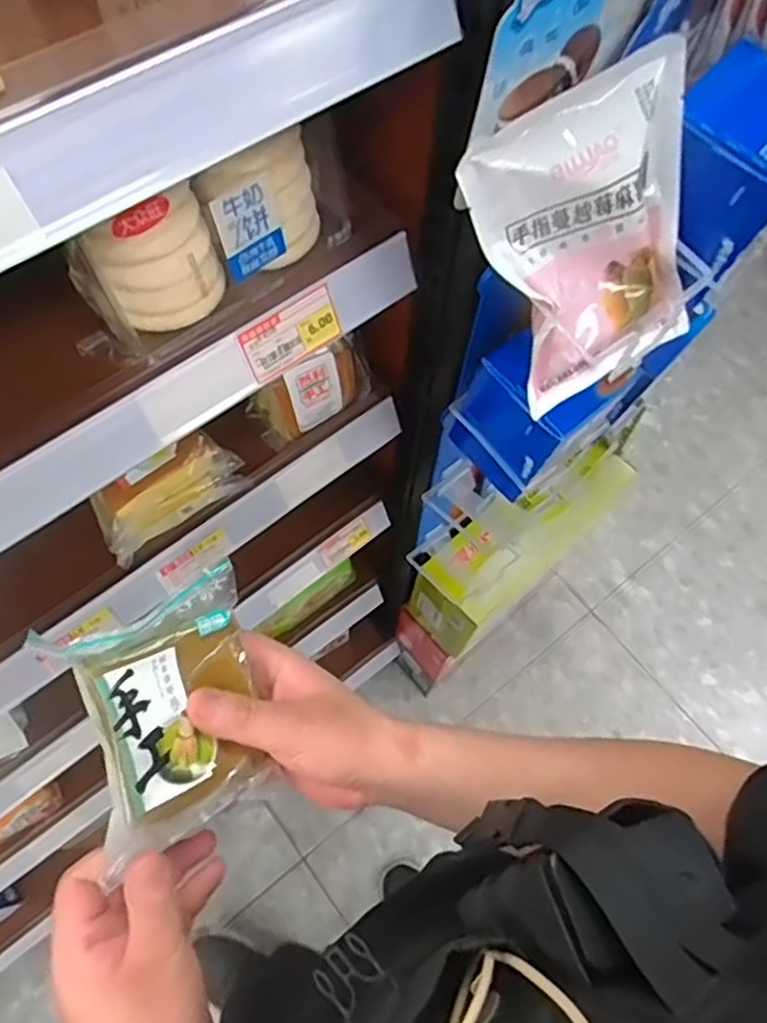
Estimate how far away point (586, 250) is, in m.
0.378
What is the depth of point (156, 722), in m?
0.384
